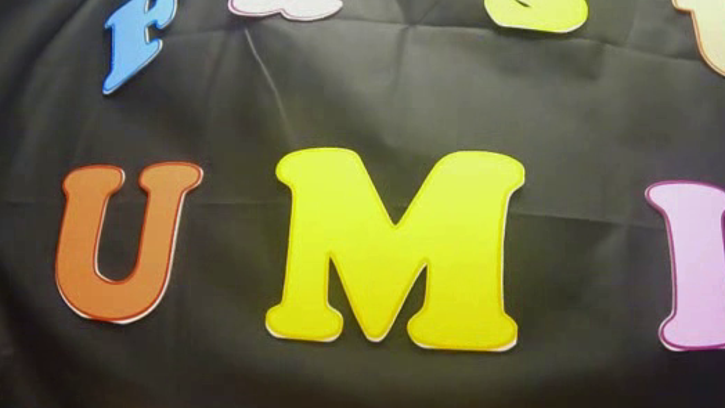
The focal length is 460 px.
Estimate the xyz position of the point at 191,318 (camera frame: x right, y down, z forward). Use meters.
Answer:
(-0.271, 0.184, 0.630)

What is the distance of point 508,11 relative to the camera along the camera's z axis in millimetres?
777

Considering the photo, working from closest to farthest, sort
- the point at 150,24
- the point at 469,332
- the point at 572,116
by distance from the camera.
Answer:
the point at 469,332, the point at 572,116, the point at 150,24

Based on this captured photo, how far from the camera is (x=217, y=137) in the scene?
719 millimetres

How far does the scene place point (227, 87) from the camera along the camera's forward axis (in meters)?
0.745

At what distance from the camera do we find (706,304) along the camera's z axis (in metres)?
0.539

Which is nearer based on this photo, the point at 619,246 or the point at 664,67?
the point at 619,246

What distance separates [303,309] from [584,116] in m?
0.576

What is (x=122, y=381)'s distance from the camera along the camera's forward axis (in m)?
0.625

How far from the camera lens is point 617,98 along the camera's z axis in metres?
0.688

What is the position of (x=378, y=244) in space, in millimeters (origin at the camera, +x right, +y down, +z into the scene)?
(22, 65, 631)

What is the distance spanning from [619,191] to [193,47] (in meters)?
0.818

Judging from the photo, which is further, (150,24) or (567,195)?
(150,24)

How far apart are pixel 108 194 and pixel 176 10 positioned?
450 millimetres

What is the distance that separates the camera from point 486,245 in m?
0.614

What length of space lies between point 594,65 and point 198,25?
762 mm

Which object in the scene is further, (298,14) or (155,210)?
(298,14)

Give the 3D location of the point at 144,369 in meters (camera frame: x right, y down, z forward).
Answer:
(-0.374, 0.279, 0.621)

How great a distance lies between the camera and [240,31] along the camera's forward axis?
2.571ft

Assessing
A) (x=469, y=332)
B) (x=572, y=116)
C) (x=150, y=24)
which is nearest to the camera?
(x=469, y=332)

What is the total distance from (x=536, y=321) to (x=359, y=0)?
0.747 metres

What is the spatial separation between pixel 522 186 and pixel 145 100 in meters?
0.692

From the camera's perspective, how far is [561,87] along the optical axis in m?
0.703
